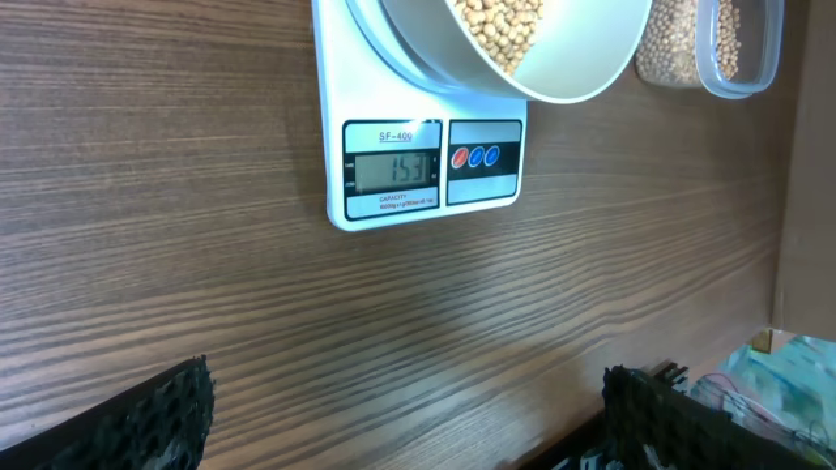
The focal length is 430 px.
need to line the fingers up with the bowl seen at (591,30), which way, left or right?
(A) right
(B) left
A
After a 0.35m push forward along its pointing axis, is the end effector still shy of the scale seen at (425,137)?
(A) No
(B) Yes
A
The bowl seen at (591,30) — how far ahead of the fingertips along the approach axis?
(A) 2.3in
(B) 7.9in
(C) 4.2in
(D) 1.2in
B
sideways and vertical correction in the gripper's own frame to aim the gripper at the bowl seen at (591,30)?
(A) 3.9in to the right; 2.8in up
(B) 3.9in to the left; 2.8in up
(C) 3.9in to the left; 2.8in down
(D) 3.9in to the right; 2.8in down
A
